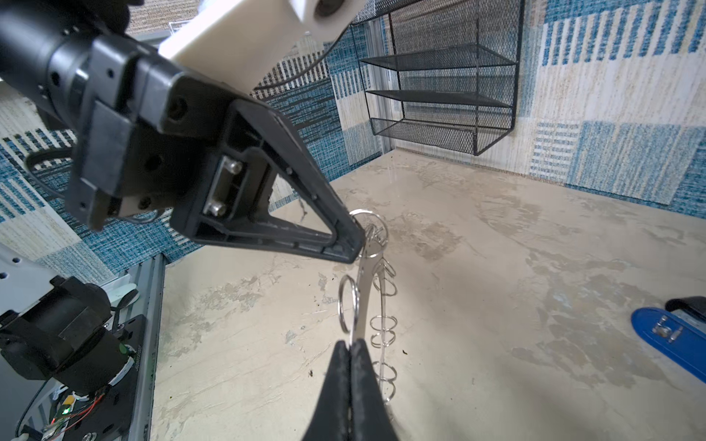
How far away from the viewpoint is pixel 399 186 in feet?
1.995

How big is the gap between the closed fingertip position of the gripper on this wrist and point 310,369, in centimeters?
24.2

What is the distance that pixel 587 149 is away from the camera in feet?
1.426

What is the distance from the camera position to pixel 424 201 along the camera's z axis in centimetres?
53.0

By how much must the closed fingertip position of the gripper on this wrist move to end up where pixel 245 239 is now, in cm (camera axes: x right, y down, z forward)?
(-4.9, -4.1, 2.5)

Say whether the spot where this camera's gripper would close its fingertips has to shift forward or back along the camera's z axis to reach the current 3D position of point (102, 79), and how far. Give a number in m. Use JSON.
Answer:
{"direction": "back", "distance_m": 0.017}

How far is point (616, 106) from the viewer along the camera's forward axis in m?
0.385

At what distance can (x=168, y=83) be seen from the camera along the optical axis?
7.7 cm

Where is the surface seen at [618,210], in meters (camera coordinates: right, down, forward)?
(0.415, -0.010, 0.382)

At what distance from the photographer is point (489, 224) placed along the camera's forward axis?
16.67 inches

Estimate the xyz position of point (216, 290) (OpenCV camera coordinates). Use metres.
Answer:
(-0.244, 0.125, 0.457)

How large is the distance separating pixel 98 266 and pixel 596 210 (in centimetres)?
98.4

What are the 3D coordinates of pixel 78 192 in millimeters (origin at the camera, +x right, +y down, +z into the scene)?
(-96, -8, 87)

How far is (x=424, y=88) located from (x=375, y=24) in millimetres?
226

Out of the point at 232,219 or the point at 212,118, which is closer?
the point at 212,118

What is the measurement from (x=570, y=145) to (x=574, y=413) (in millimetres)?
425

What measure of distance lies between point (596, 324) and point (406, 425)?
0.225m

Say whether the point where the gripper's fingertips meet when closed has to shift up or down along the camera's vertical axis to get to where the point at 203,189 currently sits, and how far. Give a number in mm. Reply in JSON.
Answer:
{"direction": "up", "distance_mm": 62}

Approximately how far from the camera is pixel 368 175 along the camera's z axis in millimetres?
697

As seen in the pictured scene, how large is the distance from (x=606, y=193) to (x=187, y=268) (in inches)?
32.45

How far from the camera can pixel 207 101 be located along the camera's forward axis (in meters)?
0.092

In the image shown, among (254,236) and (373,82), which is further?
(373,82)

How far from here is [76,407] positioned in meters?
0.316

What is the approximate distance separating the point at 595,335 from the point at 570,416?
3.53 inches

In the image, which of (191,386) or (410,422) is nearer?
(410,422)

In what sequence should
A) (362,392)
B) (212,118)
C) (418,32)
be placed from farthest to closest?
(418,32)
(212,118)
(362,392)

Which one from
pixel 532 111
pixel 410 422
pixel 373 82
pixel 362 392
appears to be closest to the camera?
pixel 362 392
